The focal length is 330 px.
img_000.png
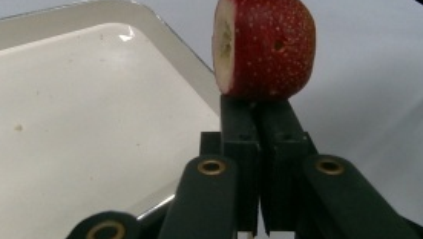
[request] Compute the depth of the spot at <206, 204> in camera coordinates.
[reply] approx. 6.2cm
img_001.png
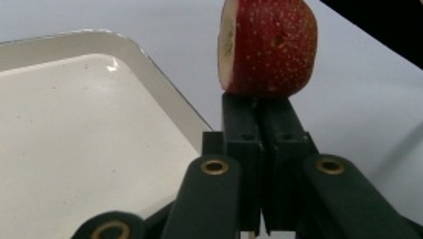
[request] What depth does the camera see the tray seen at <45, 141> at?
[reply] approx. 19.0cm
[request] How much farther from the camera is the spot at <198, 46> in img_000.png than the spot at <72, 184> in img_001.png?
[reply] 7.2cm
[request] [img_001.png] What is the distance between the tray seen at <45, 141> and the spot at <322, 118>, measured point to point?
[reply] approx. 21.2cm
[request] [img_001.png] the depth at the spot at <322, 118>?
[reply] approx. 28.4cm
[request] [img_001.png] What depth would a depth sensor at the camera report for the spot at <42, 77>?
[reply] approx. 22.1cm
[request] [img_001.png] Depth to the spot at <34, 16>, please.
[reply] approx. 26.6cm
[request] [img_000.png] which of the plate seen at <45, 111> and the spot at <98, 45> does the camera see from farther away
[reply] the spot at <98, 45>
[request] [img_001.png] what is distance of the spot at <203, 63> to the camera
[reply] approx. 28.9cm
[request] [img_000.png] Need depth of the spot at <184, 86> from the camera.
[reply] approx. 21.8cm
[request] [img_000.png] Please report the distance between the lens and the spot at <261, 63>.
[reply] approx. 8.8cm
